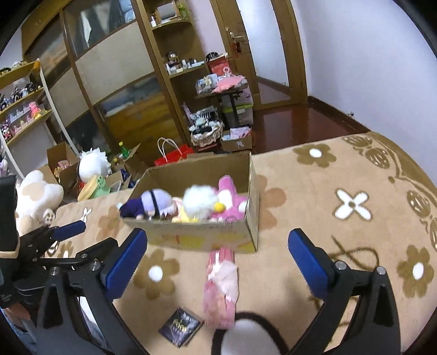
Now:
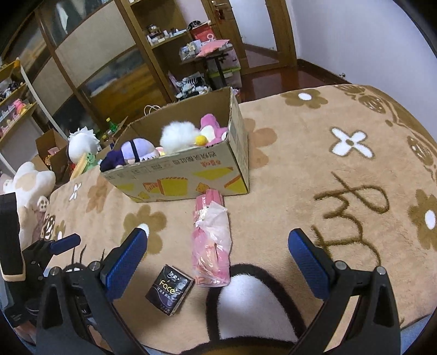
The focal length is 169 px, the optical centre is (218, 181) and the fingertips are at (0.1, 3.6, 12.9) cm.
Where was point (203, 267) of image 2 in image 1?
[213, 314]
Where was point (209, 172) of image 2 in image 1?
[225, 236]
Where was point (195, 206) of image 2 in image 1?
[208, 260]
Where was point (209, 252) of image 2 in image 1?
[219, 301]
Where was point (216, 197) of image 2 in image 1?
[228, 255]
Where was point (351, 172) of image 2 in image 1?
[348, 235]
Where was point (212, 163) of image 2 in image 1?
[229, 232]
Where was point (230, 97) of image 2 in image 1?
[249, 167]
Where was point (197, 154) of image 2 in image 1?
[217, 226]
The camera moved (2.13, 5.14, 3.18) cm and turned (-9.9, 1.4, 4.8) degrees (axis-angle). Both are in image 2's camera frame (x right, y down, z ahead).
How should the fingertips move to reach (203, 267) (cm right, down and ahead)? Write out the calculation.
Same point in image 1: (213, 314)
Lens distortion: too large to triangulate
Estimated depth: about 18.9 cm
Right of the camera: about -1.7 cm
Down from the camera: about 10.7 cm
Offset = (right, down, depth) - fingertips = (-1.7, 10.7, 18.9) - (0.1, 3.6, 12.9) = (-1.8, 7.1, 6.0) cm
Between the fingers? no
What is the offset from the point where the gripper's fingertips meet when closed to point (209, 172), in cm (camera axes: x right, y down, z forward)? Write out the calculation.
Same point in image 1: (225, 236)
Lens distortion: too large to triangulate
Estimated depth: about 21.9 cm
Right of the camera = (x - centre x) * depth / focal length = (209 - 218) * 21.9 / 169 = -1.2 cm
Down from the camera = (y - centre y) * depth / focal length = (172 - 181) * 21.9 / 169 = -1.2 cm
Offset = (right, down, depth) - fingertips = (-1.2, -1.2, 21.9) - (0.1, 3.6, 12.9) = (-1.3, -4.8, 9.0) cm
Between the fingers? no
